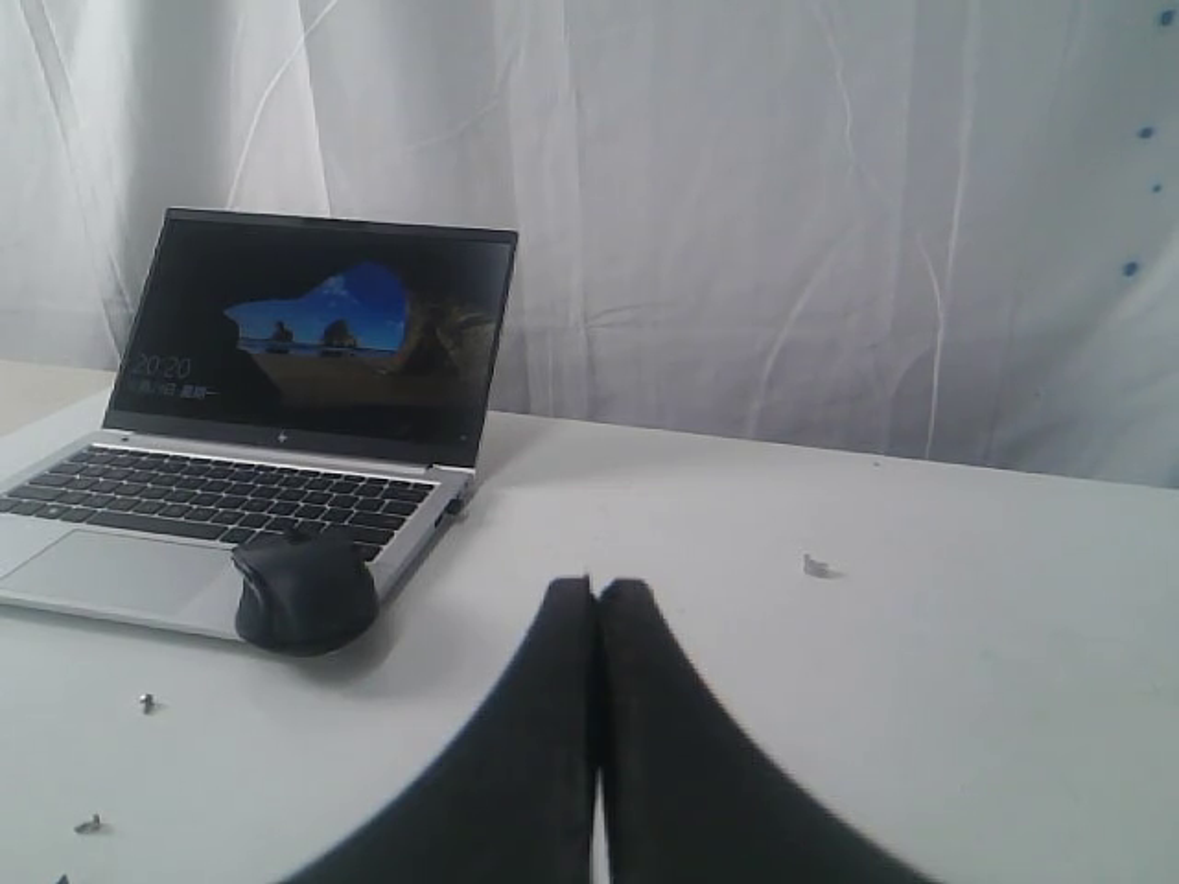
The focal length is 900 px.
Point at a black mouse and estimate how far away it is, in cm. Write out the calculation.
Pixel: (299, 590)
Endpoints: (240, 597), (375, 589)
Apparent size = sqrt((375 - 240)^2 + (597 - 589)^2) = 135 px
True size ≈ 6.8 cm
Distance from the camera = focal length * true size / apparent size = 900 * 6.8 / 135 = 45.3 cm
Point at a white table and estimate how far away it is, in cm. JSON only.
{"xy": [958, 665], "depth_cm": 47.8}
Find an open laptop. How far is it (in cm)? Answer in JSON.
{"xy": [279, 424], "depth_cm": 68.2}
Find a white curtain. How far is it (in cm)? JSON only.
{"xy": [829, 221], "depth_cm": 76.8}
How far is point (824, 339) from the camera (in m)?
0.803
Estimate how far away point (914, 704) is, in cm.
44.8
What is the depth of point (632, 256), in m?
0.820
